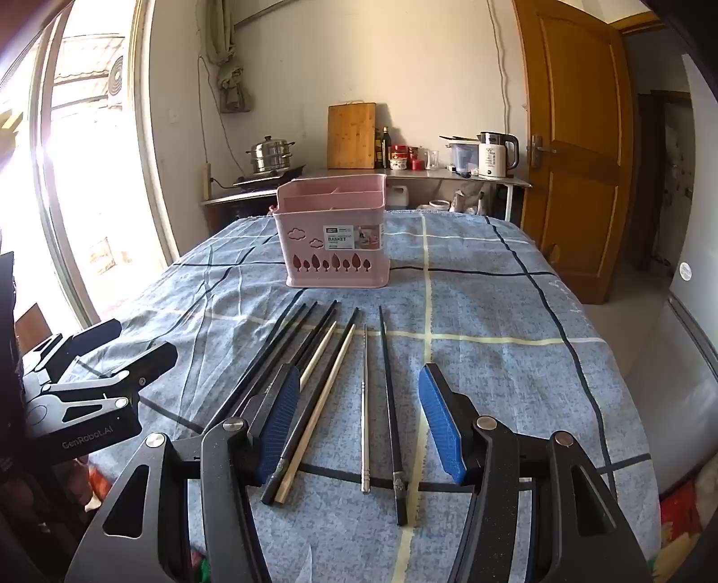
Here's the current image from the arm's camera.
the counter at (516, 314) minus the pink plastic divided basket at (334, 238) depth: -5.6 centimetres.
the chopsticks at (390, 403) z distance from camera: 21.3 centimetres.
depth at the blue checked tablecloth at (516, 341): 25.4 centimetres.
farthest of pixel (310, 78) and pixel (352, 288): Pixel (310, 78).
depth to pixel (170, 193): 120.1 centimetres.
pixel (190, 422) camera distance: 19.9 centimetres.
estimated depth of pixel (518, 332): 26.7 centimetres.
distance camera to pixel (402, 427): 19.4 centimetres.
